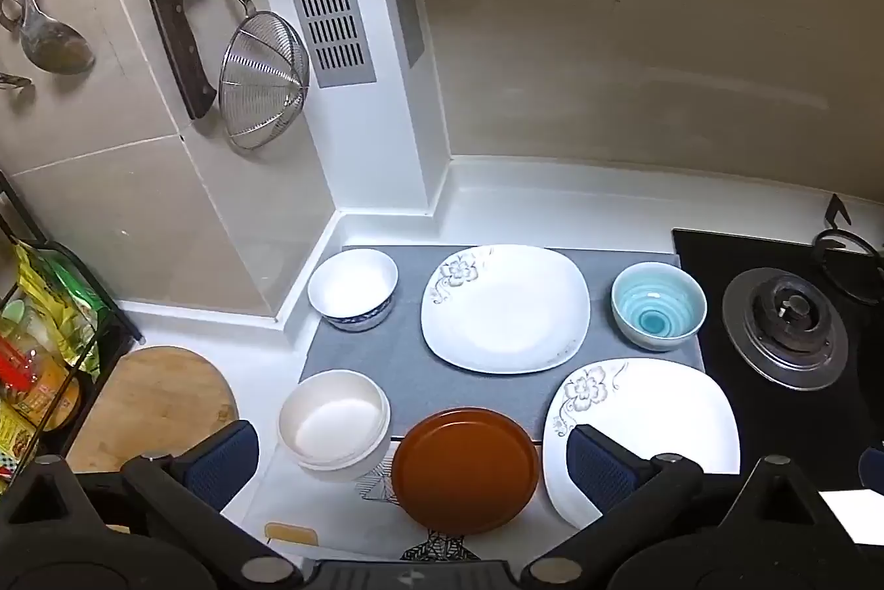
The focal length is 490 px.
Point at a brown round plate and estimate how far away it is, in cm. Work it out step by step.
Location: (466, 477)
Edge pixels: (392, 472), (538, 472)
Size in the image = 538 − 392 = 146 px
Actual size ≈ 14.8 cm
Depth = focal length × actual size / size in the image = 490 × 14.8 / 146 = 49.7 cm
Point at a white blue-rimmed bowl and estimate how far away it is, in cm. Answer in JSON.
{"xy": [354, 287], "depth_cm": 62.6}
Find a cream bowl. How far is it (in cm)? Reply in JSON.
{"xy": [334, 428], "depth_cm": 53.7}
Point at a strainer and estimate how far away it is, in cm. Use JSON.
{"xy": [263, 79], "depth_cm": 45.5}
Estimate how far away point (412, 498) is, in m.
0.470
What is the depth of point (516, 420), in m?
0.518
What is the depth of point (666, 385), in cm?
48.7
